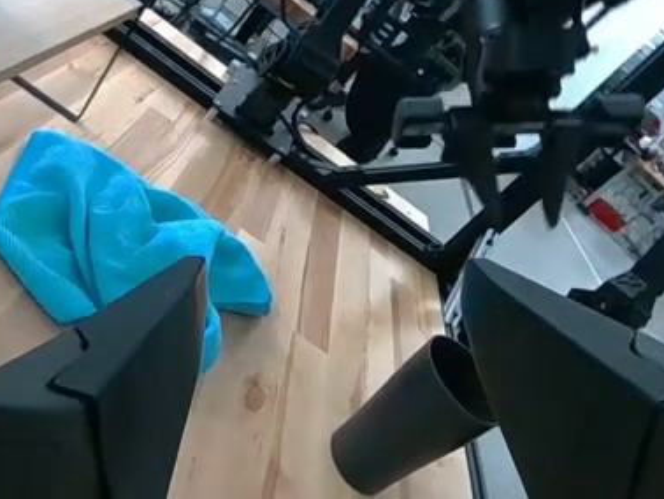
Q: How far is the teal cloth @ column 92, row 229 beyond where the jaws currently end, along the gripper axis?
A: About 0.310 metres, forward only.
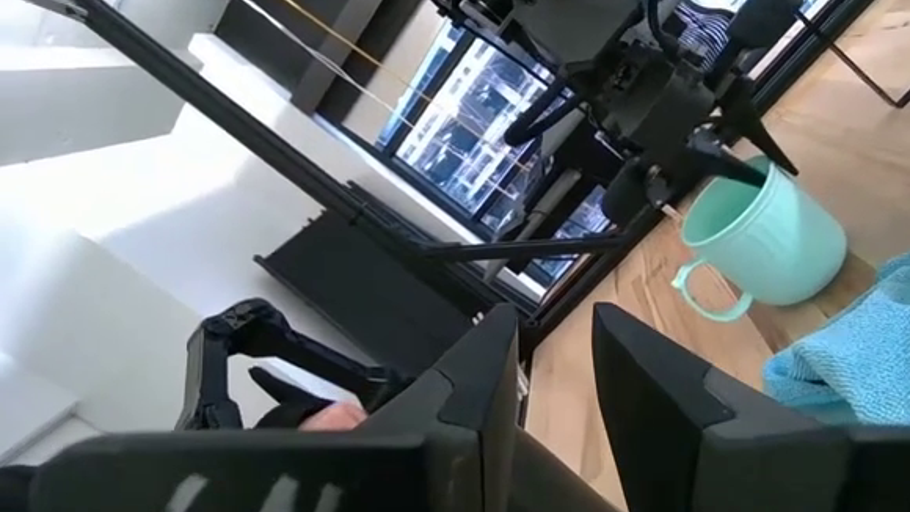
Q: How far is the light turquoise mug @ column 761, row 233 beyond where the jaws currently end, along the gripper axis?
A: About 0.233 metres, forward only.
